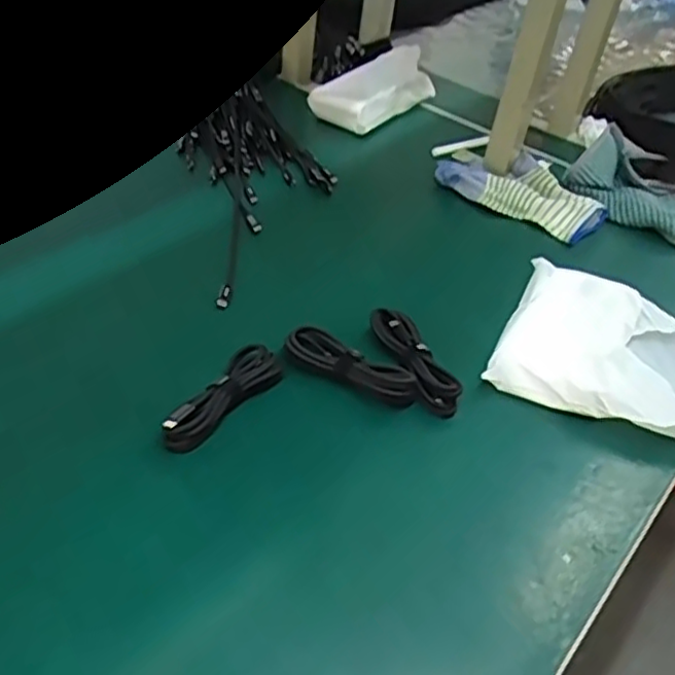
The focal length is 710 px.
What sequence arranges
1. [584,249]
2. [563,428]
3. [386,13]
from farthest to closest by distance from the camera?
1. [386,13]
2. [584,249]
3. [563,428]

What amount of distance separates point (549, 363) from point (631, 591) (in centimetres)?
89.0

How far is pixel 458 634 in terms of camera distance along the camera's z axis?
1.336ft

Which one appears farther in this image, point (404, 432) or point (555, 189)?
point (555, 189)

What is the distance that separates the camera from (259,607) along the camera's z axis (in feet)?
1.367

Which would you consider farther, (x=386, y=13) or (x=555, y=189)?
(x=386, y=13)

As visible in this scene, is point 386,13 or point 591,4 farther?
point 386,13

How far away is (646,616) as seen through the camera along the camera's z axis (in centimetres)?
122.2

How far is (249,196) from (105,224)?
0.148 meters

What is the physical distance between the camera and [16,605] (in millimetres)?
408

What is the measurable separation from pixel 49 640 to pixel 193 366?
0.213 meters

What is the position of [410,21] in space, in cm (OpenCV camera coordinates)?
(14.3, -62.3, 140.0)

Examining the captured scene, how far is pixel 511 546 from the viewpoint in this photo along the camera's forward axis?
453 millimetres

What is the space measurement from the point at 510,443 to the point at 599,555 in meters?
0.099

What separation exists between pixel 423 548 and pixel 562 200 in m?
0.461

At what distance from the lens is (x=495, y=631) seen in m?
0.407

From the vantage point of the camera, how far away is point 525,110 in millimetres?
771

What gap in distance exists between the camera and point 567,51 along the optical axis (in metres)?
0.906

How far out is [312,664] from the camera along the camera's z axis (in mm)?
393

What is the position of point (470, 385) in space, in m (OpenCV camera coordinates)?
(0.105, 0.038, 0.561)

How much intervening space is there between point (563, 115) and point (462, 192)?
0.249 metres

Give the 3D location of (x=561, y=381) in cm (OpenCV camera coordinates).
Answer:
(17.0, 3.3, 54.0)

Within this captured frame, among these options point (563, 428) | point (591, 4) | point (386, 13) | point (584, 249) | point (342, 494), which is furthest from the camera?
point (386, 13)
